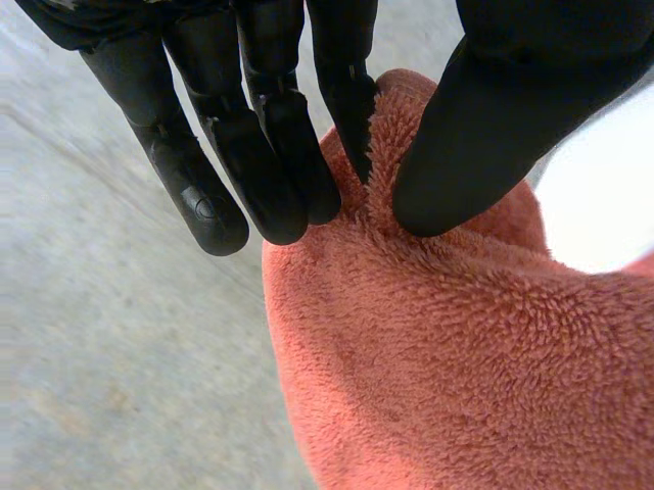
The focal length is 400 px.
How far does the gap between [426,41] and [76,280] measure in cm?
85.2

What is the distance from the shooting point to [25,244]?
60.2 cm

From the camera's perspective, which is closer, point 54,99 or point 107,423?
point 107,423

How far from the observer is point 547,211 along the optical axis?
0.763 m

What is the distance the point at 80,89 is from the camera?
68.6 centimetres

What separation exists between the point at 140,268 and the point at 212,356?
179 millimetres

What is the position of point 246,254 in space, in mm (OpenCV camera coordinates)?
(-137, 11, 679)

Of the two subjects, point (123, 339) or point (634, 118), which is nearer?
point (123, 339)

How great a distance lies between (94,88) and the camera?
691 mm

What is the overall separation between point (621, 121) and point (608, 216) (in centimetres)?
24.5

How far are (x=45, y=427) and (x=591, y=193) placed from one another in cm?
92.6

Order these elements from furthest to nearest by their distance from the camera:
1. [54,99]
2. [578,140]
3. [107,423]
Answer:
1. [578,140]
2. [54,99]
3. [107,423]

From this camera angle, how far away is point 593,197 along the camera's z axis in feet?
2.226

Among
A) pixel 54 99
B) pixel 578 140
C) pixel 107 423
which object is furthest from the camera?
pixel 578 140

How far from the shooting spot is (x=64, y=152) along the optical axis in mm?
652

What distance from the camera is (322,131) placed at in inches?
30.62

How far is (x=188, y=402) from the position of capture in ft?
1.963

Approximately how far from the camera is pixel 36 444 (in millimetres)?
542

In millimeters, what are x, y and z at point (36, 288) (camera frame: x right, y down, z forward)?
(-433, 60, 590)

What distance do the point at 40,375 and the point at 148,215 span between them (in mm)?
276

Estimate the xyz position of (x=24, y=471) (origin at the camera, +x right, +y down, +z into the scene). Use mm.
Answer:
(-405, 297, 531)

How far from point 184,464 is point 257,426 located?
0.113 meters

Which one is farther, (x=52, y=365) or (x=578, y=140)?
(x=578, y=140)
